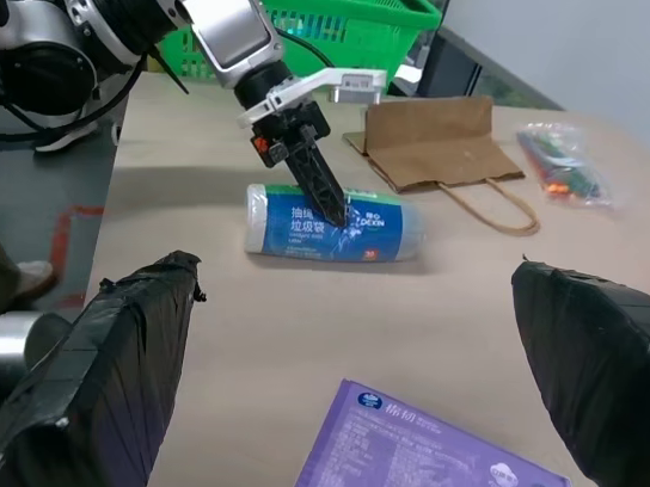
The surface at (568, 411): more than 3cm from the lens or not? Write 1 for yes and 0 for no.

1

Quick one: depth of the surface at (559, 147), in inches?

24

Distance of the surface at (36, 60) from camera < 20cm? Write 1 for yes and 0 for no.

0

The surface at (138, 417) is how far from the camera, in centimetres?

7

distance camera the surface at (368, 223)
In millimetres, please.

376

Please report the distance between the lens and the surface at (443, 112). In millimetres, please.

551

